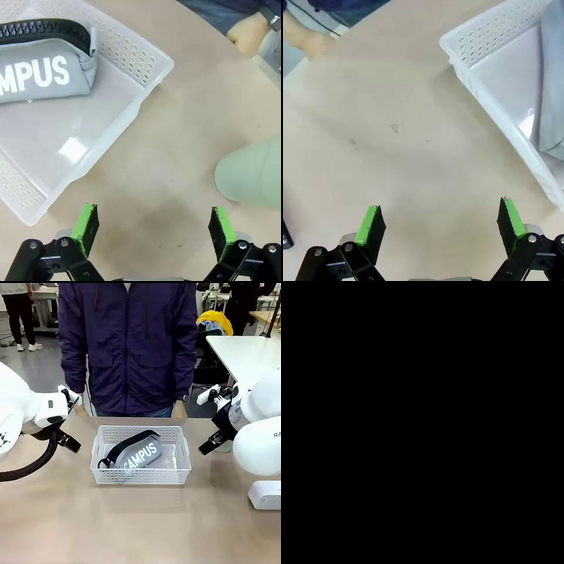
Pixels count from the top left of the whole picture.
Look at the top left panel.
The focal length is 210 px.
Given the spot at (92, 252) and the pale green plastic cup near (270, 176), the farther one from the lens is the spot at (92, 252).
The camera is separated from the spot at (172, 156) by 24.0 cm.
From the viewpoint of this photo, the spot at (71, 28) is 16.7 cm away.
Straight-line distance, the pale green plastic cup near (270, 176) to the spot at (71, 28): 20.6 cm.
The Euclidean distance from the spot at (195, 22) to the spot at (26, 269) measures 34.2 cm.
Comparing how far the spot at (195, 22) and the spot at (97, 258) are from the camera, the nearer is the spot at (97, 258).
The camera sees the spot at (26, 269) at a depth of 6.9 cm.
